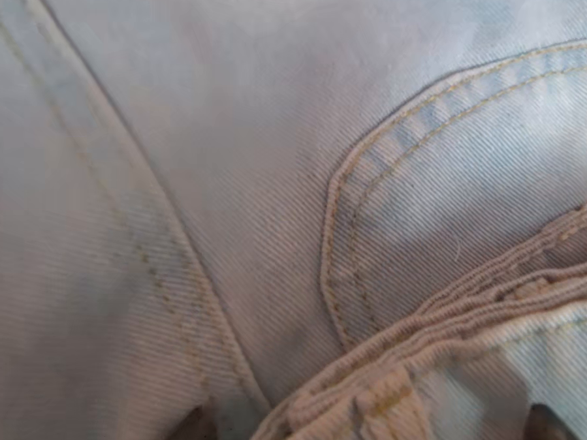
Seen from the camera, the spot at pixel (223, 326) lies at a depth of 117 mm.
In camera coordinates, the spot at pixel (253, 382) has a depth of 117 mm.
Relative to the spot at pixel (316, 436), the spot at pixel (347, 260) is further back by 35 mm.
The spot at pixel (136, 216) appears at a camera distance of 116 mm.
